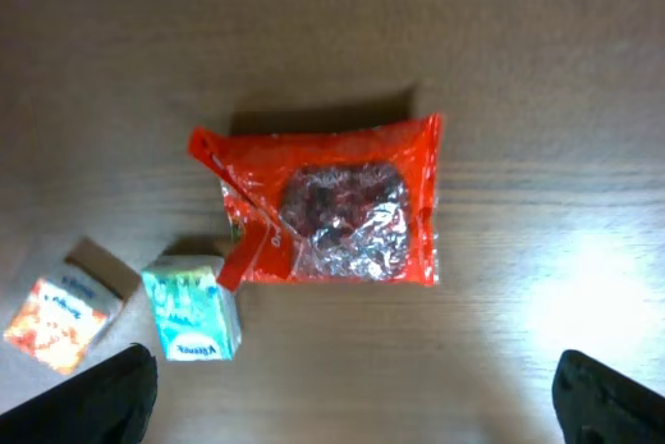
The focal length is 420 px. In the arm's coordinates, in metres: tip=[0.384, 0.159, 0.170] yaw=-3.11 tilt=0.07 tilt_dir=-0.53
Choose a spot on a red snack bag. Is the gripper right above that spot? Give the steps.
Red snack bag: pixel (329, 193)
Spot straight below the gripper: (371, 181)
Offset right in the image ~ -0.023 m
Offset up in the image ~ -0.008 m
Image right, in the arm's axes = (cos(yaw), sin(yaw)) = (cos(-3.11), sin(-3.11)) = (-1.000, -0.032)
Image up, in the arm's axes = (-sin(yaw), cos(yaw)) = (0.032, -1.000)
Move = offset right * image right + offset up * image up = -0.023 * (-1.000, -0.032) + (-0.008) * (0.032, -1.000) = (0.023, 0.009) m
Target = tip + move = (0.384, 0.159) + (0.023, 0.009) = (0.407, 0.168) m
Distance to move = sqrt(0.023**2 + 0.009**2) = 0.025 m
Lined up (within 0.02 m)? 0.025 >= 0.02, so no
